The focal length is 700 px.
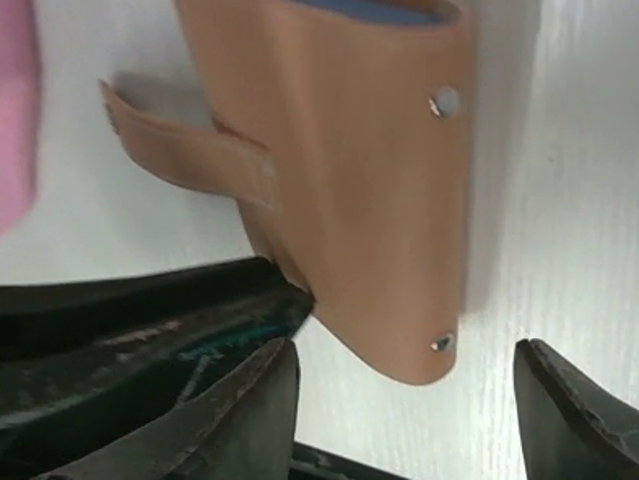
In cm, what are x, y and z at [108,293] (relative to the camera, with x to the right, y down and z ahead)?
(-5.6, 1.5, 19.8)

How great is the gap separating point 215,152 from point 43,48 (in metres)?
0.090

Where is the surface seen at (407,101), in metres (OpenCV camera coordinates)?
(0.019, -0.029, 0.147)

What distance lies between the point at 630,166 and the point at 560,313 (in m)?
0.050

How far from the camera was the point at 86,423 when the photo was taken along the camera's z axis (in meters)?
0.168

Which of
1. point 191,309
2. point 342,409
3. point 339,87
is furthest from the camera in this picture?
point 342,409

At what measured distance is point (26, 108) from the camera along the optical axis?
0.864ft

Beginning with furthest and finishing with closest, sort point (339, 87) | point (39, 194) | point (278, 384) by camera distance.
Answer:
point (39, 194) → point (339, 87) → point (278, 384)

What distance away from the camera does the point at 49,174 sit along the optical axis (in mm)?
287

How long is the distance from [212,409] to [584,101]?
0.352 feet

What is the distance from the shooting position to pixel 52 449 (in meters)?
0.165

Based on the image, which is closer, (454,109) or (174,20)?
(454,109)

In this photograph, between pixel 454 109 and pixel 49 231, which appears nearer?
pixel 454 109

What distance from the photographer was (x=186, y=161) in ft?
0.684

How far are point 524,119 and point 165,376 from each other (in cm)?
10.9

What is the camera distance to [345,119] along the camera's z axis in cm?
15.7

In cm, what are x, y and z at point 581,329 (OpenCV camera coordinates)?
(7.3, 2.5, 18.8)

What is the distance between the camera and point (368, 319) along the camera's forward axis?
195mm

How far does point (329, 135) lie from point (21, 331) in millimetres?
93

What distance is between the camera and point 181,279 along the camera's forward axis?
0.207 metres

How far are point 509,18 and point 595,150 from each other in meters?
0.036

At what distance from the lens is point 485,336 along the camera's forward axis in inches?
8.23

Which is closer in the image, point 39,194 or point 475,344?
point 475,344
